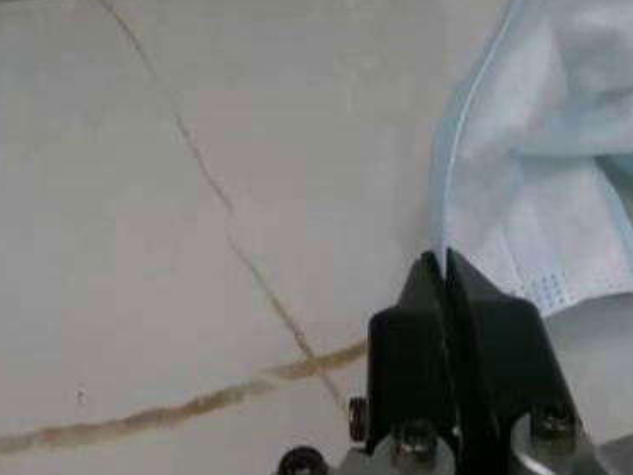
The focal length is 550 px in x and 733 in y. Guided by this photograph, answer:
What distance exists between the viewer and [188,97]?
262 mm

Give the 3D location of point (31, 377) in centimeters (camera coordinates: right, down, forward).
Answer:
(-8.0, 3.0, 16.5)

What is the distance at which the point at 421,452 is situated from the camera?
0.273ft

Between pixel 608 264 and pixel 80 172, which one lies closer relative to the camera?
pixel 608 264

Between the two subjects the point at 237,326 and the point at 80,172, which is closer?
the point at 237,326

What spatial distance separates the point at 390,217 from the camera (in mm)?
185

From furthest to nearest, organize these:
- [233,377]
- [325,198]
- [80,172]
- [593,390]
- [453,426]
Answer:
1. [80,172]
2. [325,198]
3. [233,377]
4. [593,390]
5. [453,426]

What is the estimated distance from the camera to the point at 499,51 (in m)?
0.14

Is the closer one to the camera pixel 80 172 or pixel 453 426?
pixel 453 426

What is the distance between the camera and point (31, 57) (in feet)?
1.04

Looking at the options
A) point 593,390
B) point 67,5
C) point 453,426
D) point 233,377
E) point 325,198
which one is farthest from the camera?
point 67,5

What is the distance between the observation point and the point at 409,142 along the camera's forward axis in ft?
0.70

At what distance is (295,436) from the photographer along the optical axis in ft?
0.45

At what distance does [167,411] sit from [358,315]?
2.15 inches

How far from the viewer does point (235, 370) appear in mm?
154

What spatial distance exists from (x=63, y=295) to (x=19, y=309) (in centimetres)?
1.3

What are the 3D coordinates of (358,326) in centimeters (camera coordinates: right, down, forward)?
(1.2, 1.9, 15.6)

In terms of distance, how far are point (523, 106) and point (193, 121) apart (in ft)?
0.49

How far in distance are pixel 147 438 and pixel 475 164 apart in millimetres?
99

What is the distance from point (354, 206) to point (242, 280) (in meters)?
0.04

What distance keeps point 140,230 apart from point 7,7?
0.24 m

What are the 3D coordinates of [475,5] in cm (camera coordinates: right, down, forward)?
(8.4, -9.0, 28.7)

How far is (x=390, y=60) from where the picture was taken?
259 mm
